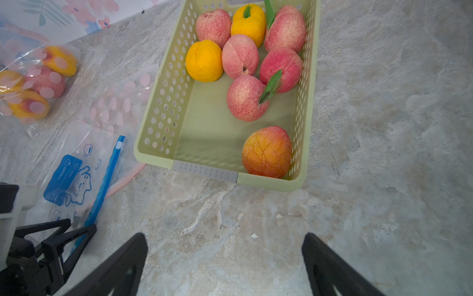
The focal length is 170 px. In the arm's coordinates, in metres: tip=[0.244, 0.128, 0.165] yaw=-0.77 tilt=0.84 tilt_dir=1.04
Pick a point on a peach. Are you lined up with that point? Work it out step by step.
Peach: at (267, 151)
Going straight down, the gripper lands at: (255, 225)
Gap right in the picture ≈ 0.027 m
Gap up in the picture ≈ 0.083 m
Picture right, in the arm's axes = (cos(yaw), sin(yaw)) = (cos(-0.77), sin(-0.77)) = (0.718, -0.696)
Picture up, in the arm's axes = (-sin(yaw), cos(yaw)) = (0.696, 0.718)
Move = gap right · picture right + gap up · picture up = 0.027 · (0.718, -0.696) + 0.083 · (0.696, 0.718) = (0.077, 0.041) m
New position = tip + move = (0.244, 0.128) + (0.077, 0.041) = (0.321, 0.169) m
Length of the move = √(0.077² + 0.041²) = 0.087 m
Lined up (within 0.02 m)? 0.087 ≥ 0.02, so no
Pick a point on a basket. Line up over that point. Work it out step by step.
Basket: at (158, 102)
Going straight down, the gripper lands at: (255, 225)
Gap right in the picture ≈ -0.131 m
Gap up in the picture ≈ 0.161 m
Picture right, in the arm's axes = (cos(yaw), sin(yaw)) = (cos(-0.77), sin(-0.77)) = (0.718, -0.696)
Picture up, in the arm's axes = (-sin(yaw), cos(yaw)) = (0.696, 0.718)
Move = gap right · picture right + gap up · picture up = -0.131 · (0.718, -0.696) + 0.161 · (0.696, 0.718) = (0.018, 0.207) m
New position = tip + move = (0.244, 0.128) + (0.018, 0.207) = (0.262, 0.335) m
Length of the move = √(0.018² + 0.207²) = 0.208 m
Lined up before moving (within 0.02 m)? 0.208 ≥ 0.02, so no
